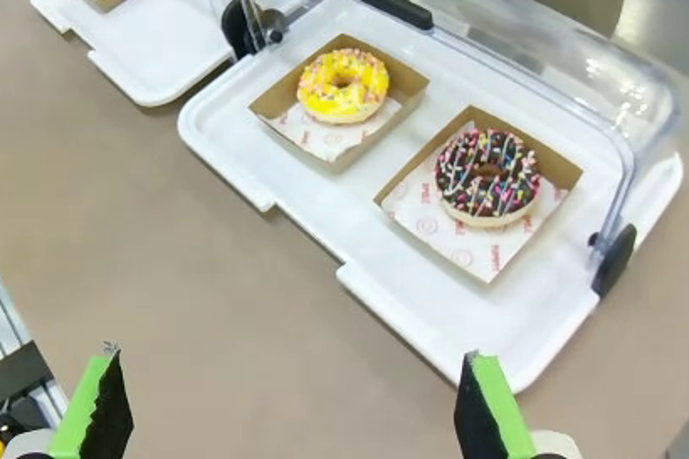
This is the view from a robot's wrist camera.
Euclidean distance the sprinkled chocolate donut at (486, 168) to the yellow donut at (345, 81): 7.6 inches
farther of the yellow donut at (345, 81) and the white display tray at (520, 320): the yellow donut
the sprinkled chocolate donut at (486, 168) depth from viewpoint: 19.7 inches
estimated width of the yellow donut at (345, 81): 3.6 inches
